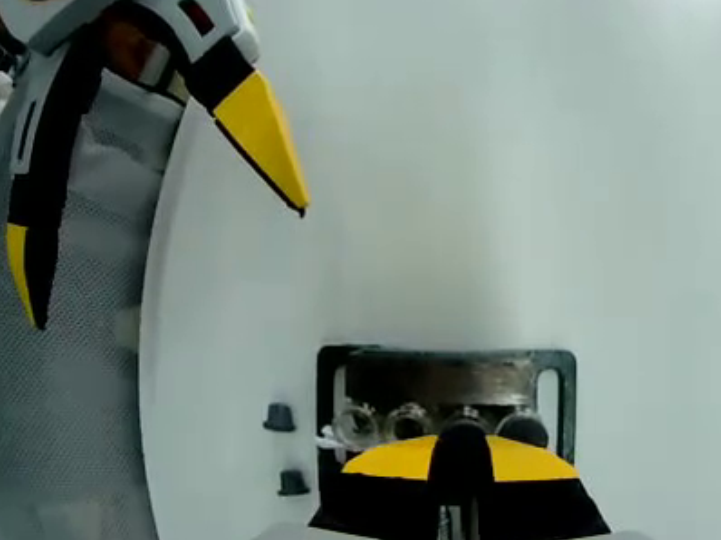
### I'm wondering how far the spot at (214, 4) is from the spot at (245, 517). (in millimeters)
Best guess: 277 mm.

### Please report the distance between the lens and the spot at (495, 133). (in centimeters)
About 21.5 cm from the camera.

